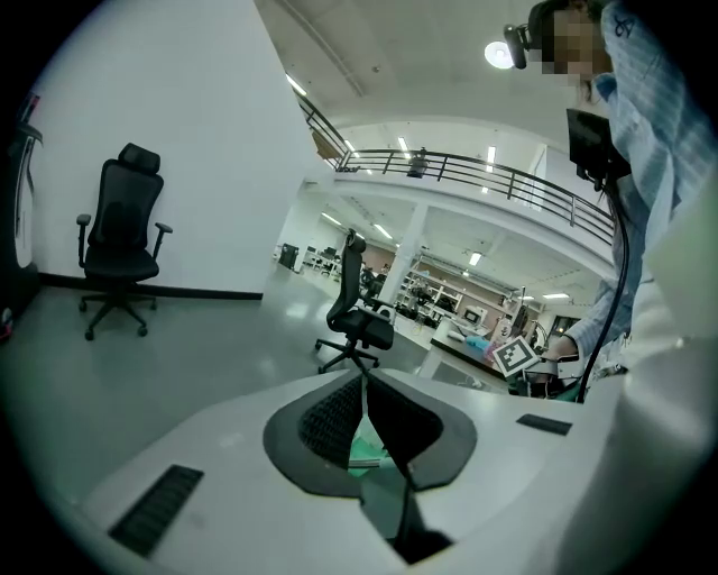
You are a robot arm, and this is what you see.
Prompt: Estimate the real-world distance between the spot at pixel 324,323 and the spot at pixel 236,297. Use centimetres. No need to be exact. Spell it out.
Response: one hundred twelve centimetres

Prompt: How far into the scene is the spot at pixel 324,323, counting from the camera, in centimetres? No need to be exact. Spell it out.
Response: two hundred fourteen centimetres

Prompt: Estimate the real-world distance between the spot at pixel 248,300 and the spot at pixel 427,192. Use centimetres. No need to be exact. Spell it out.
Response: three hundred twenty centimetres

Prompt: How far back from the spot at pixel 220,261 is the spot at pixel 248,300 along the optical axis, in centimetres? No need to be exact. Spell it out.
Response: forty-two centimetres

Prompt: Is the spot at pixel 293,302 more in the foreground than the spot at pixel 334,191?
Response: yes

Prompt: Guess how far the spot at pixel 236,297 is from the lens. Use centimetres. No need to be exact. Spell it out.
Response: one hundred sixty-six centimetres

Prompt: Estimate the distance between the camera and the spot at pixel 427,192. Use centimetres. No need to be exact. Spell it out.
Response: two hundred sixty-two centimetres

Prompt: Can you estimate how far the spot at pixel 293,302 is from the spot at pixel 334,191, in centimetres? No need to be exact. Spell it out.
Response: two hundred seventy-three centimetres

